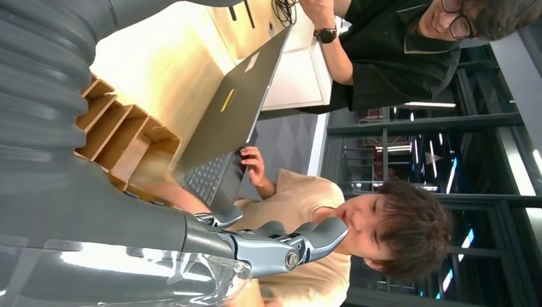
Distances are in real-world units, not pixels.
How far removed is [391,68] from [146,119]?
73.2cm

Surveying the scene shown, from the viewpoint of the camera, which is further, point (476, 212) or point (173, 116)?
point (476, 212)

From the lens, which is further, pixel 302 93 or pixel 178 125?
pixel 302 93

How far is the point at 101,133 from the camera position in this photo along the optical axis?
346 mm

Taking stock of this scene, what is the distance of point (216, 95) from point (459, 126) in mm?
3571

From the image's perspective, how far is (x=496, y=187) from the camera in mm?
2956

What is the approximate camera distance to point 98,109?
13.83 inches

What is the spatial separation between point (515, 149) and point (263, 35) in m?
3.446

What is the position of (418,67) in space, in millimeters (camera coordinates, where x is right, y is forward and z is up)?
(431, 796, 261)

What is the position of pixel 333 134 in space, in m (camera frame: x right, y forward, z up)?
(0.852, 3.730, 0.303)

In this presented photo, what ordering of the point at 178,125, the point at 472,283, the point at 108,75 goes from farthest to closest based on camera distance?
the point at 472,283
the point at 178,125
the point at 108,75

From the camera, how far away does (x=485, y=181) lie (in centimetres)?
306.7

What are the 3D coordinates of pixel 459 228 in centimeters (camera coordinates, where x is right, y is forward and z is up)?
(199.1, 287.4, -74.8)

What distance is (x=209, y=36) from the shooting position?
2.162 ft

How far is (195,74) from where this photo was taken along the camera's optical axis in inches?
24.19

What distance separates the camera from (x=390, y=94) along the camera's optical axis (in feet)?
2.789

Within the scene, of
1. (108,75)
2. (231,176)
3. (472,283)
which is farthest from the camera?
(472,283)

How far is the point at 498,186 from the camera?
2.946m

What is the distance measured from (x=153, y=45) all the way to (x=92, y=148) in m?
0.267

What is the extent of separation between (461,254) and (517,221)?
595 mm

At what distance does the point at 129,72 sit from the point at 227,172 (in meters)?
0.346

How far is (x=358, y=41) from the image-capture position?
87.0cm

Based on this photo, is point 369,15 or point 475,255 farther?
point 475,255
